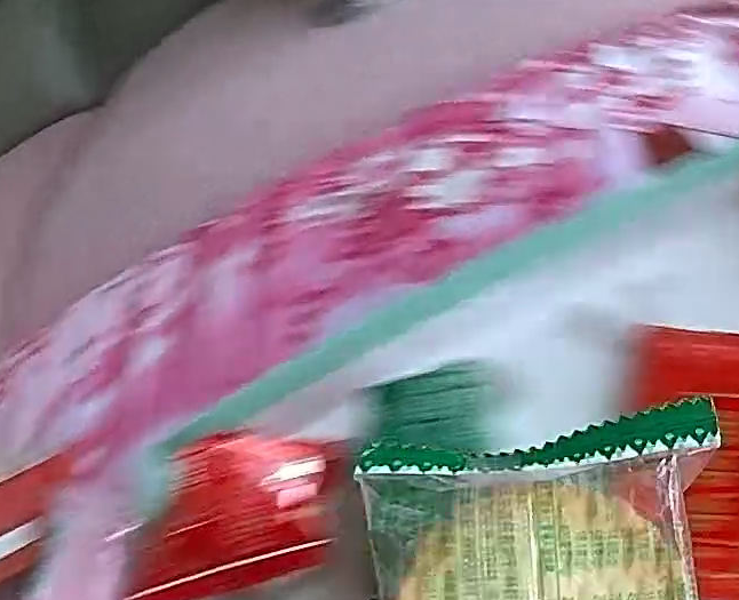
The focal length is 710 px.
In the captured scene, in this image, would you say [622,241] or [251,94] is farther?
[251,94]

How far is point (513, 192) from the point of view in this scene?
1.051 feet

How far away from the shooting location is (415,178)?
0.363m

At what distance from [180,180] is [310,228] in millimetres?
173

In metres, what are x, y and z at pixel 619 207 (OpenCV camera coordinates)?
(0.090, -0.036, 0.248)

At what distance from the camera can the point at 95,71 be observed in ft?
3.118

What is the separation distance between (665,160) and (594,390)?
13.1 cm

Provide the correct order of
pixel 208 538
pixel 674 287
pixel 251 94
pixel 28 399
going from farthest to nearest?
pixel 251 94, pixel 28 399, pixel 674 287, pixel 208 538

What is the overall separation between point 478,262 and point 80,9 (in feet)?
3.009

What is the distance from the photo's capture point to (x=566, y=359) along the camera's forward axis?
0.240 metres

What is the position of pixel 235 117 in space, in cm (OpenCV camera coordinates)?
(-10.5, -13.9, 51.5)

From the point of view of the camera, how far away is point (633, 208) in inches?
9.79

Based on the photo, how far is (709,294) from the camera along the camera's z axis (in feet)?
0.758

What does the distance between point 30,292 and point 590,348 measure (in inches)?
18.77

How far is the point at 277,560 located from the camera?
0.187 meters

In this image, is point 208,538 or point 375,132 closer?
point 208,538

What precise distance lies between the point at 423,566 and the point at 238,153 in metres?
0.415

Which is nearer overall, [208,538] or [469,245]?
[208,538]

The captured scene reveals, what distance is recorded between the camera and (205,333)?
1.154 ft

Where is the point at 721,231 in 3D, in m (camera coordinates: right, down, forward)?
(0.134, -0.031, 0.249)

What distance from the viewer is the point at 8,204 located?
0.775 meters

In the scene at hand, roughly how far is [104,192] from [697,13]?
0.457 metres

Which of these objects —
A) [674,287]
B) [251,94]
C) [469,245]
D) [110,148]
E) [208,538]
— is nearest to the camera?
[208,538]
